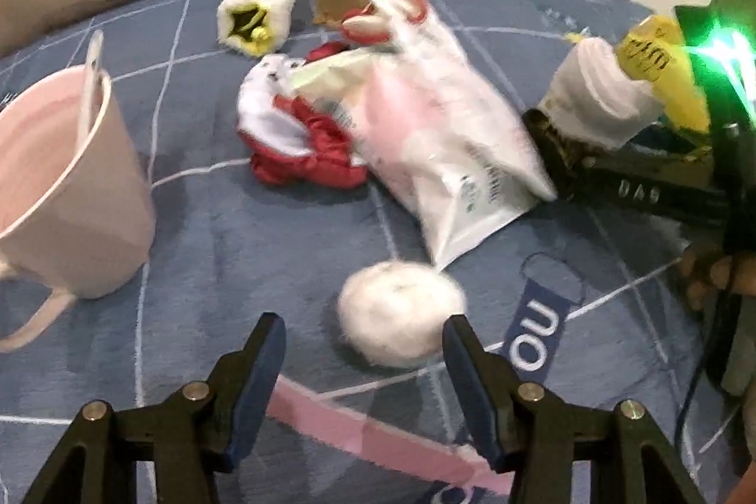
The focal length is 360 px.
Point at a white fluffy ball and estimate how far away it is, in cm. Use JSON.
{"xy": [399, 314], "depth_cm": 12.2}
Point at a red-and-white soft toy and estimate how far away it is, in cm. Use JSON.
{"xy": [298, 138], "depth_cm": 16.0}
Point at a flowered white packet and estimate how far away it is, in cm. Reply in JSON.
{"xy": [445, 146], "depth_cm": 14.2}
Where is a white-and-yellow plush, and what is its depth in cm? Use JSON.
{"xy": [257, 14], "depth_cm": 22.0}
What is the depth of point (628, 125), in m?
0.161
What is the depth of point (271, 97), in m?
0.170
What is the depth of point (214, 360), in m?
0.136
